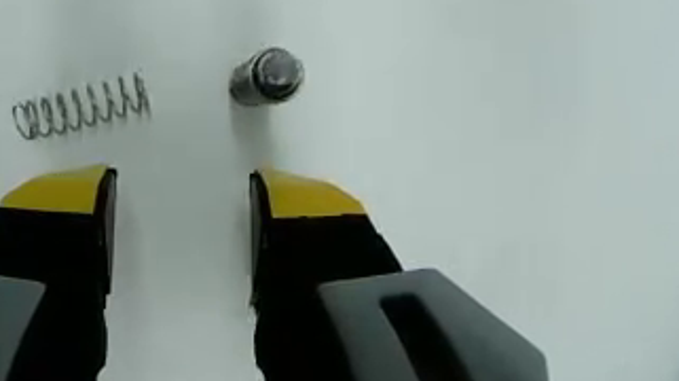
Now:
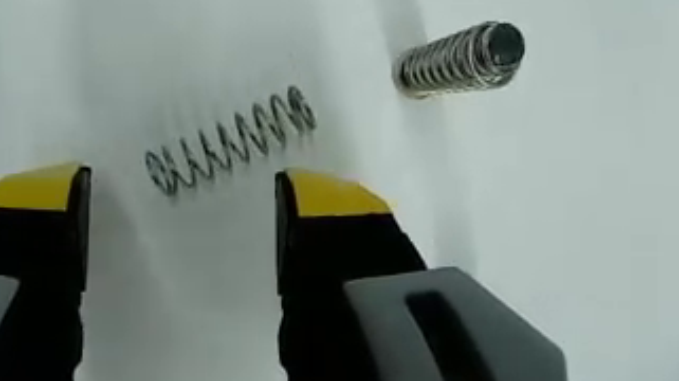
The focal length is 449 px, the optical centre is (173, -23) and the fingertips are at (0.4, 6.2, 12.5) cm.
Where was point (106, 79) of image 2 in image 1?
[10, 52]
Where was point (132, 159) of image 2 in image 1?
[7, 108]
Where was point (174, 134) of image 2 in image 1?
[40, 94]
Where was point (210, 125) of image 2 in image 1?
[67, 91]
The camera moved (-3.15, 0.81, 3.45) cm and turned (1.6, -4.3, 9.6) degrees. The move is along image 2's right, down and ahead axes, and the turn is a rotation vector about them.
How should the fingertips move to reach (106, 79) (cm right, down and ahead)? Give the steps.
Same point in image 1: (10, 52)
Lens distortion: too large to triangulate
Depth ≈ 14.9 cm
Right of the camera = (x − centre x) × depth / focal length = (106 − 173) × 14.9 / 449 = -2.2 cm
Down from the camera = (y − centre y) × depth / focal length = (79 − (-23)) × 14.9 / 449 = 3.4 cm
Offset = (right, down, depth) − fingertips = (-2.2, 3.4, 14.9) − (0.4, 6.2, 12.5) = (-2.6, -2.8, 2.4) cm
If I closed now, would that point be between the fingertips? no
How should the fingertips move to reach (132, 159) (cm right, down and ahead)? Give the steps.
Same point in image 1: (7, 108)
Lens distortion: too large to triangulate
Depth ≈ 13.9 cm
Right of the camera ≈ -1.4 cm
Down from the camera ≈ 6.0 cm
Offset = (right, down, depth) − fingertips = (-1.4, 6.0, 13.9) − (0.4, 6.2, 12.5) = (-1.8, -0.2, 1.4) cm
If I closed now, would that point be between the fingertips? maybe
